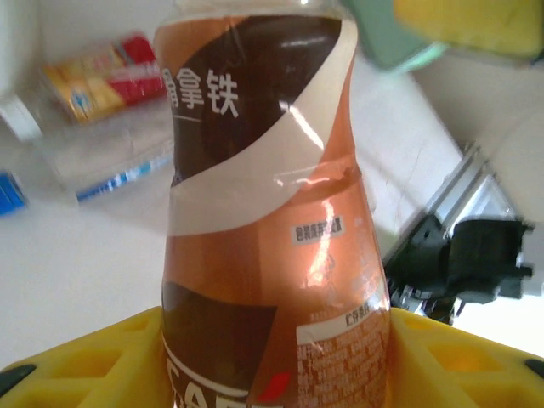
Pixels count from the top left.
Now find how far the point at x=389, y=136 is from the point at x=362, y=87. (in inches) 3.3 in
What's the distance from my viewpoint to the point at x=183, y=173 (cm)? 7.0 cm
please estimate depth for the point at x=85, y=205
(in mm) 293 mm
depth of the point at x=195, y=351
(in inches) 2.7 in
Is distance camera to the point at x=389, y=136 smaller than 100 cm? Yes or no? yes
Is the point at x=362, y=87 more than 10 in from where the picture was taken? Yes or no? yes
